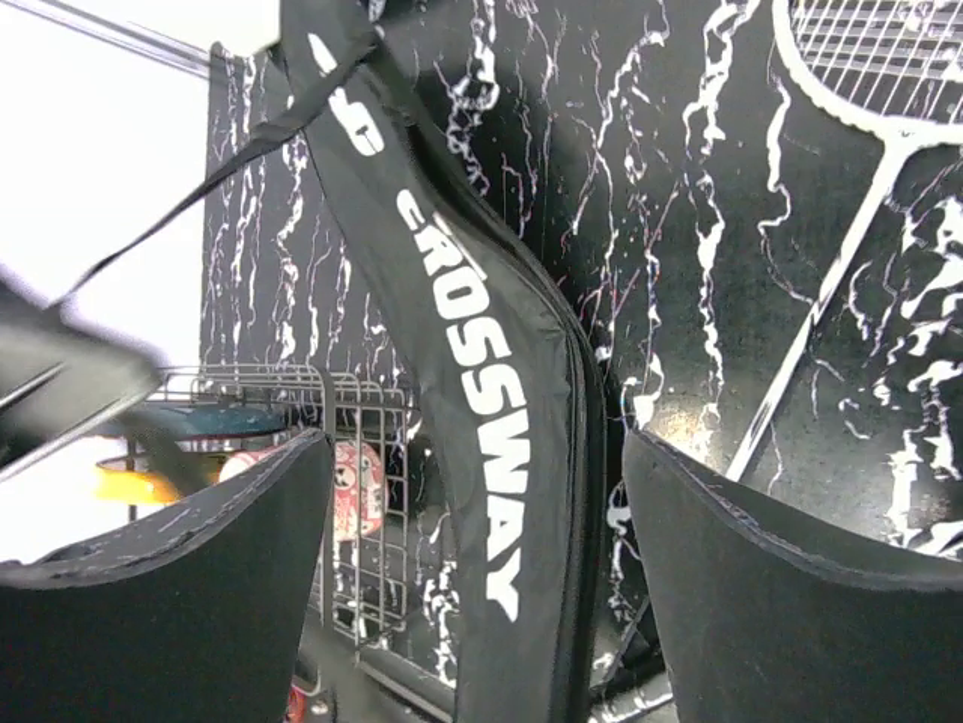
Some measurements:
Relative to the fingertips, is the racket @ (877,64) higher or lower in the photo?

Higher.

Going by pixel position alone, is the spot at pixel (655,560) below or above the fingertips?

Below.

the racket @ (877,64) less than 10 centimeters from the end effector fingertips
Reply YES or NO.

NO.

